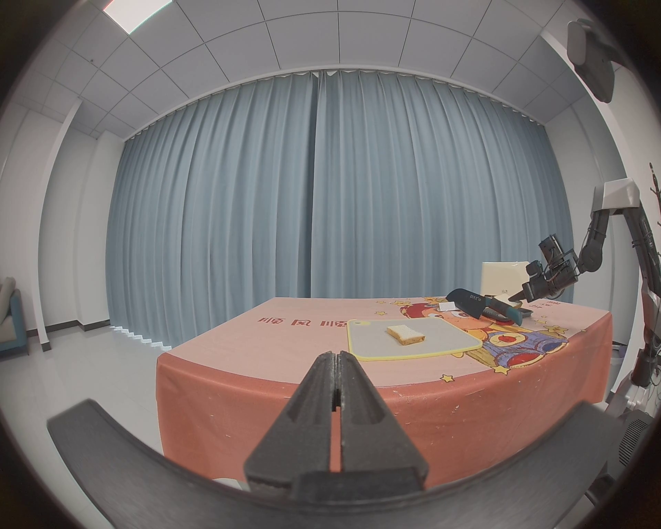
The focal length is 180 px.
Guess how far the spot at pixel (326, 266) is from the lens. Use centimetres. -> 126.7 centimetres
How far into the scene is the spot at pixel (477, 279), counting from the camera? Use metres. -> 1.208 metres
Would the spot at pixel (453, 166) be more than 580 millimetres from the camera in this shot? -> yes
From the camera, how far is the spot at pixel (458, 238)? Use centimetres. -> 122.4 centimetres
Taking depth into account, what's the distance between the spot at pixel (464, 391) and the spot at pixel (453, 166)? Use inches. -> 65.0 inches
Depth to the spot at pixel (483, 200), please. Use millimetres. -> 1181 millimetres
